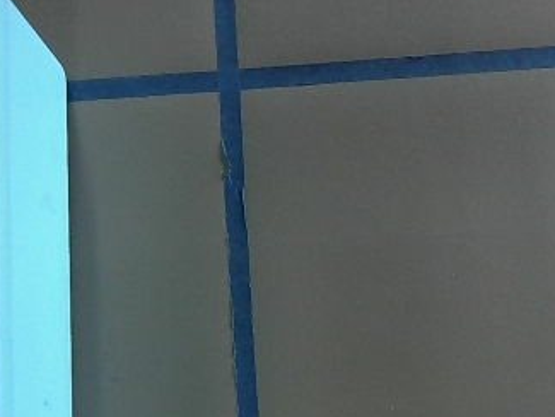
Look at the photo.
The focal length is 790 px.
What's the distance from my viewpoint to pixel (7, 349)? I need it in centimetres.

28.5 cm

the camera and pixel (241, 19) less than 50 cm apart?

Yes

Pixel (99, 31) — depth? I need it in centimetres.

39.6 cm

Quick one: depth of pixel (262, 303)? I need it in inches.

14.8 in

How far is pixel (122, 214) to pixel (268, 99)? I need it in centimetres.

9.0 cm

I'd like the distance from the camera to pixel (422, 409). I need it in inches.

14.4 in

